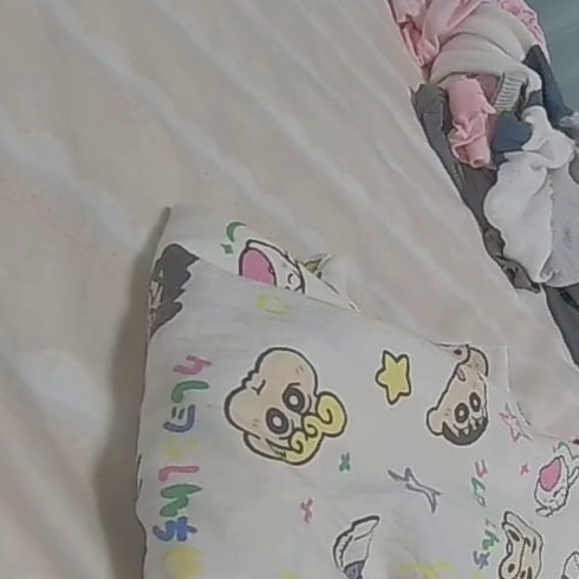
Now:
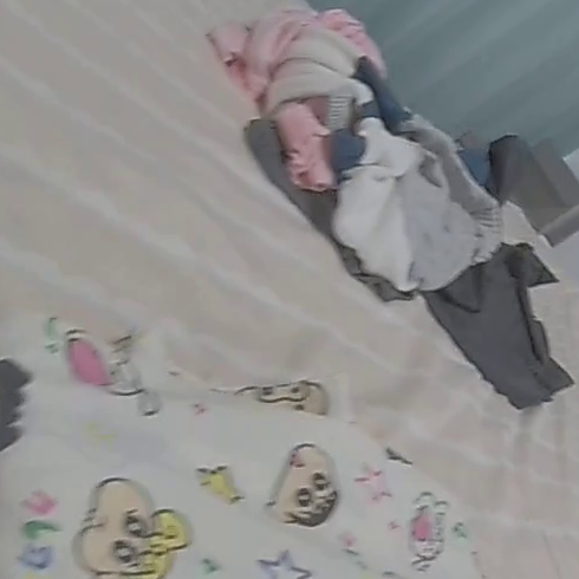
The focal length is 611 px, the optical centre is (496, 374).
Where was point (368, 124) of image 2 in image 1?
[534, 111]
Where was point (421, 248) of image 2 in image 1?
[560, 244]
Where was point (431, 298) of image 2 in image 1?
[554, 295]
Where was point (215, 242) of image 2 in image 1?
[387, 194]
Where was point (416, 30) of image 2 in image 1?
[557, 31]
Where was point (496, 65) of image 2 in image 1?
out of view
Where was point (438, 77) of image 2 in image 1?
[569, 81]
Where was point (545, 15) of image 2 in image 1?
out of view
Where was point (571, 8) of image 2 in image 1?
out of view
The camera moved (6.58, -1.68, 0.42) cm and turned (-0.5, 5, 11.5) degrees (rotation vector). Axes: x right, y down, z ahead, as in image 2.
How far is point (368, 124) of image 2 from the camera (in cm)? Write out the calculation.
In image 1: (534, 111)
Lens distortion: too large to triangulate
Estimated depth ≈ 60.2 cm
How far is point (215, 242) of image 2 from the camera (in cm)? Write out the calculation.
In image 1: (387, 194)
Lens distortion: too large to triangulate
Estimated depth ≈ 42.9 cm
